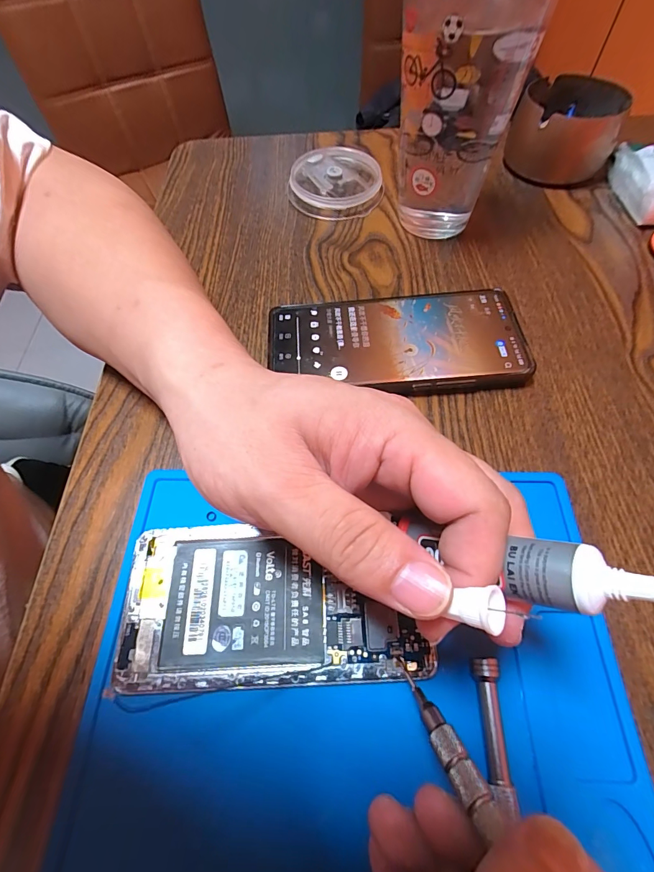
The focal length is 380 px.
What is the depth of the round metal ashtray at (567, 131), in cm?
33.3
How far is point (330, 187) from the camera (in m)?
0.332
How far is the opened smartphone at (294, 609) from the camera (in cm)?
18.1
